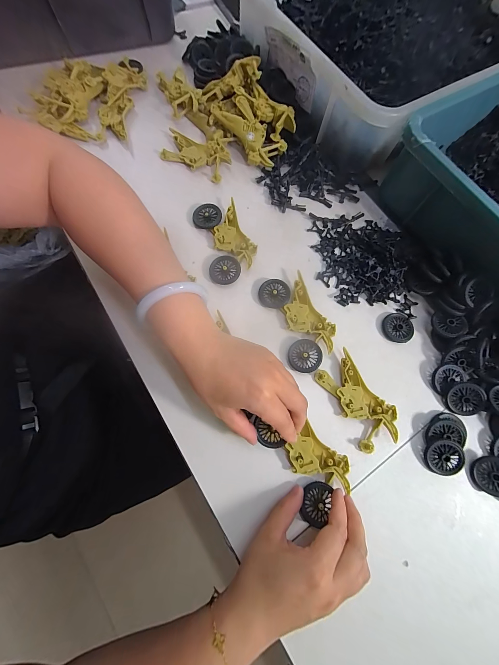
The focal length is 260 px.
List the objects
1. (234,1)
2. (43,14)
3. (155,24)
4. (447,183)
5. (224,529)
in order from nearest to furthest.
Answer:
(224,529)
(447,183)
(43,14)
(155,24)
(234,1)

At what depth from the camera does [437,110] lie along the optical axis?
0.308 m

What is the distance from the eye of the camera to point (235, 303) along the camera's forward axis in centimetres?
32.1

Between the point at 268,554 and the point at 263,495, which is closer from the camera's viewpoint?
the point at 268,554

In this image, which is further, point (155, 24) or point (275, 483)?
point (155, 24)

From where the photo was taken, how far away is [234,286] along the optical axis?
327mm

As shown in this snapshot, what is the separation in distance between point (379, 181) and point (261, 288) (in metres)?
0.260

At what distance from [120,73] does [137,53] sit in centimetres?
8.5

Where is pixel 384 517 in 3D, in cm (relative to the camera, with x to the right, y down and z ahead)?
(13.4, 18.3, 26.3)

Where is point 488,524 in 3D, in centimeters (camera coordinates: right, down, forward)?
(24.2, 19.4, 26.8)

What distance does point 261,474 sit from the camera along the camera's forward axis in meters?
0.269

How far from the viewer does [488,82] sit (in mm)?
328

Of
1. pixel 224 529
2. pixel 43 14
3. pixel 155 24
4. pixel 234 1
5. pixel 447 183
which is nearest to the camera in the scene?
pixel 224 529

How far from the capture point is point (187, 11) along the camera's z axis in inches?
19.37

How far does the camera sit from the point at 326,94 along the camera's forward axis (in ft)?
1.129

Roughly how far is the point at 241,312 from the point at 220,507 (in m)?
0.206

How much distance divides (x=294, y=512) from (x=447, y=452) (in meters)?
0.172

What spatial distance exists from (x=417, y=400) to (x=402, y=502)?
108mm

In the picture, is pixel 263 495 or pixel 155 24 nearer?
pixel 263 495

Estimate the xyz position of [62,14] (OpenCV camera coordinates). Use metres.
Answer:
(-0.262, -0.449, 0.363)

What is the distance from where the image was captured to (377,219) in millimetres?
374

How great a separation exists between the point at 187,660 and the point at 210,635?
0.022 metres

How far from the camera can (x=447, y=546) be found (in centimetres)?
25.8
